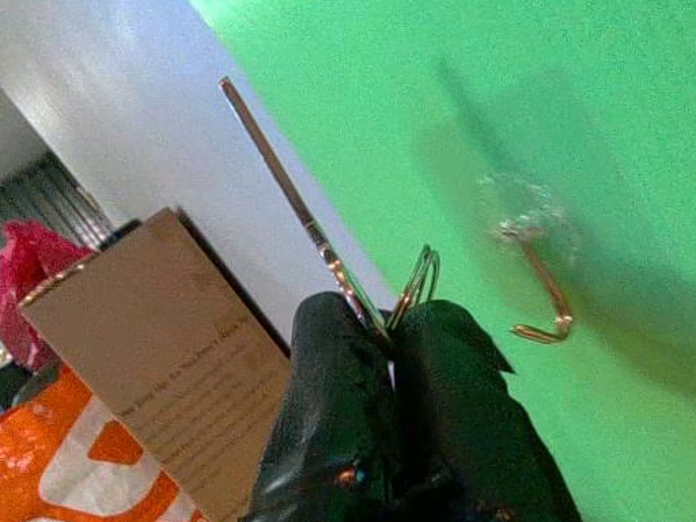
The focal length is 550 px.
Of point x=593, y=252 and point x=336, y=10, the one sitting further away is point x=336, y=10.
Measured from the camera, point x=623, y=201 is 3.9 inches away.
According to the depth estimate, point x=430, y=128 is 5.2 inches from the camera.
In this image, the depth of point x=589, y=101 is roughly 3.6 inches.
